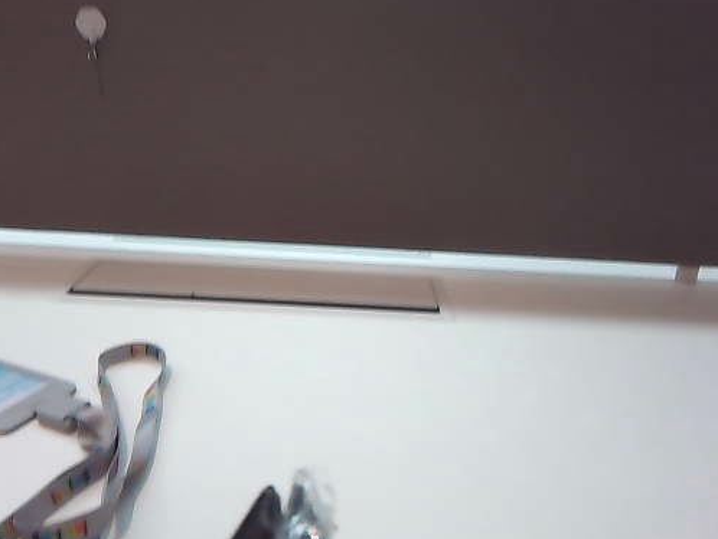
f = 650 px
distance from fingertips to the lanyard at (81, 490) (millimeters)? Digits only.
335
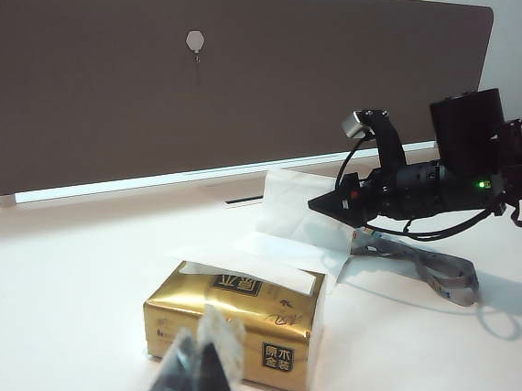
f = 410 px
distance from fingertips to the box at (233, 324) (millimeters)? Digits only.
229
